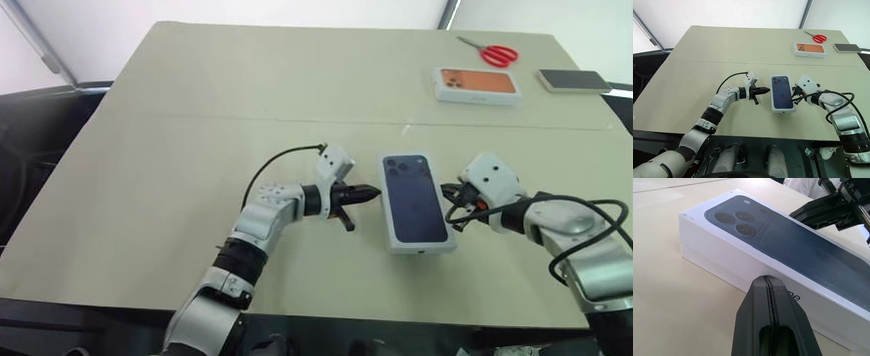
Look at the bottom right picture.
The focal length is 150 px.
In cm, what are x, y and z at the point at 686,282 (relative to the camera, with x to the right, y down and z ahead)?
(-5.3, 1.2, 11.9)

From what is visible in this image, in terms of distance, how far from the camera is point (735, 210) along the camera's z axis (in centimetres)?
13.3

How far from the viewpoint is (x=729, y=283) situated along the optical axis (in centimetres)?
13.0

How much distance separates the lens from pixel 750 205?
151 mm

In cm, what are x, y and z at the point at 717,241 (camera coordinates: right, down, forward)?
(-2.4, -1.8, 10.1)

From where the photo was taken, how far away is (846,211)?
0.510 ft

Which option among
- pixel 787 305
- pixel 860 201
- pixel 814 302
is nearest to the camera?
pixel 787 305

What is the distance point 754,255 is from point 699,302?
0.056 metres

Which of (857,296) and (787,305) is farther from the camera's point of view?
(857,296)

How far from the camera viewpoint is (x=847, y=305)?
94mm

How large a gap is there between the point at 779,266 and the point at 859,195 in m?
0.119

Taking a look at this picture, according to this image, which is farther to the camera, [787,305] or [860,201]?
[860,201]

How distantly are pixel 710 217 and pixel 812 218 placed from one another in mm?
113

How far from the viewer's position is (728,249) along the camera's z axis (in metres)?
0.101

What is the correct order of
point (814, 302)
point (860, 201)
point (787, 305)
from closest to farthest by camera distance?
1. point (787, 305)
2. point (814, 302)
3. point (860, 201)

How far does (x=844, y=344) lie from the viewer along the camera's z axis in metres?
0.120

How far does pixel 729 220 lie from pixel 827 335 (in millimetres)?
124

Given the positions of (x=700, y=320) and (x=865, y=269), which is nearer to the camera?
(x=700, y=320)

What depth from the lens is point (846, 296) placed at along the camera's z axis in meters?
0.100

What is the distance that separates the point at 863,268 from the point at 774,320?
137mm

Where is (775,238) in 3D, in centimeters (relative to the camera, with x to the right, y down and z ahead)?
(2.0, -2.5, 12.2)

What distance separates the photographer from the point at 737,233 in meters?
0.108

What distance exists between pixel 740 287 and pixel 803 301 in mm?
54
